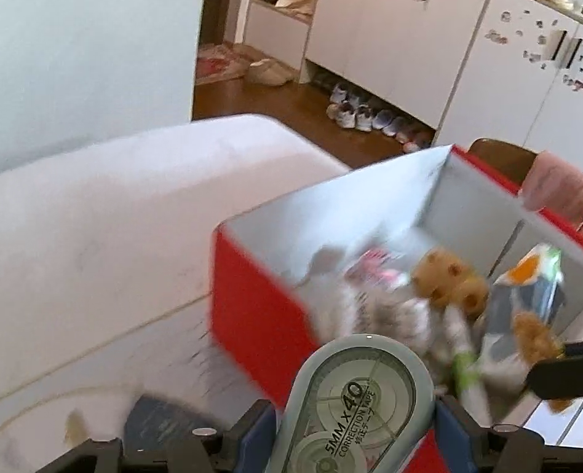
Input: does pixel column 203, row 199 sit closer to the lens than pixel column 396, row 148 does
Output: Yes.
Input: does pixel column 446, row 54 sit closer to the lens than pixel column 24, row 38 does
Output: No.
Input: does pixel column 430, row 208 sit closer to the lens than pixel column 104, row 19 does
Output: Yes.
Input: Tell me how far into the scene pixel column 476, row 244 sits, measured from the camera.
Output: 45.3 cm.
